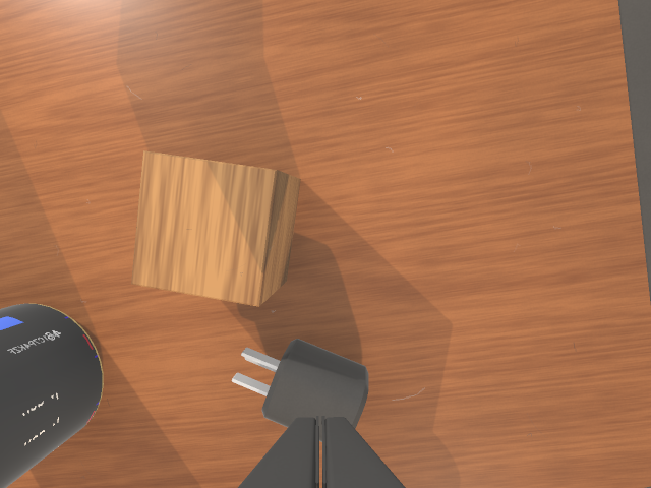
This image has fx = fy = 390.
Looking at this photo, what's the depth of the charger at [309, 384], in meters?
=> Estimated at 0.156 m.
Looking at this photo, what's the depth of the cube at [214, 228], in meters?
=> Estimated at 0.137 m.
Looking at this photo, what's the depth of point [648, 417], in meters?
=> Estimated at 0.174 m.
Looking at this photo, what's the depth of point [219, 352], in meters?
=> Estimated at 0.194 m.
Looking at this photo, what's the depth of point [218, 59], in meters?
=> Estimated at 0.179 m.
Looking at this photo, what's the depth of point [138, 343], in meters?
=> Estimated at 0.198 m.
